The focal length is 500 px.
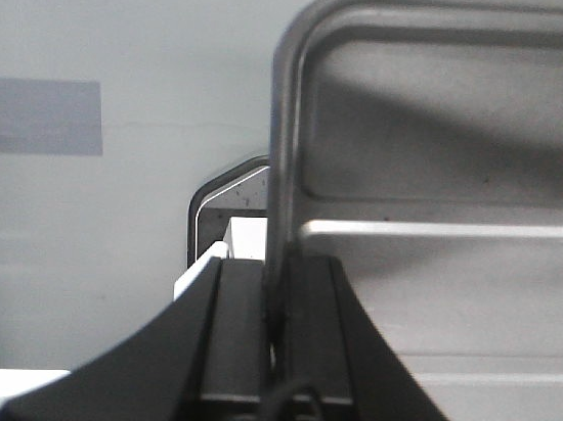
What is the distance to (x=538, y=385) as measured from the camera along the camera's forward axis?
0.602 ft

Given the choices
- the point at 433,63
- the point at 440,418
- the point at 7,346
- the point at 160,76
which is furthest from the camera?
the point at 7,346

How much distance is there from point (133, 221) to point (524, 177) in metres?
0.902

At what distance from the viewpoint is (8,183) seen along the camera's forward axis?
0.968m

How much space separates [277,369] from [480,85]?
9.0 centimetres

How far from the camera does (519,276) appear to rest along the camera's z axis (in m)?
0.159

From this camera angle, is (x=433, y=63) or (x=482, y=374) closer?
(x=433, y=63)

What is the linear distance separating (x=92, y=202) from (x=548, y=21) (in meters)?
0.932

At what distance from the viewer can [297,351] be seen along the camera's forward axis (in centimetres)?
8.8

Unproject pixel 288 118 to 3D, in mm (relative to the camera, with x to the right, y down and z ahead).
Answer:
(2, -23, 124)

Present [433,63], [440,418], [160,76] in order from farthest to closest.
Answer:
[160,76] > [433,63] > [440,418]

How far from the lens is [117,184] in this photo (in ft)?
3.125

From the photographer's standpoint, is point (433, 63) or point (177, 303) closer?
point (177, 303)

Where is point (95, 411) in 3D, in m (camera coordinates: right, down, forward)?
(-0.023, 0.025, 0.065)

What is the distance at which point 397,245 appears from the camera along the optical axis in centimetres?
14.8

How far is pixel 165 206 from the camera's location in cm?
102.7

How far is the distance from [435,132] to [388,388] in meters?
0.080

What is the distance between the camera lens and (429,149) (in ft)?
0.456

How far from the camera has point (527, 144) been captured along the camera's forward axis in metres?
0.143

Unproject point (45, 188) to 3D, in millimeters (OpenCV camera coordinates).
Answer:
(-444, -42, 949)

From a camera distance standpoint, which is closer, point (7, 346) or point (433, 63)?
point (433, 63)

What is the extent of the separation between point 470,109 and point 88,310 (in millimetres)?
1012

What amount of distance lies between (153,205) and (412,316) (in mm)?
892
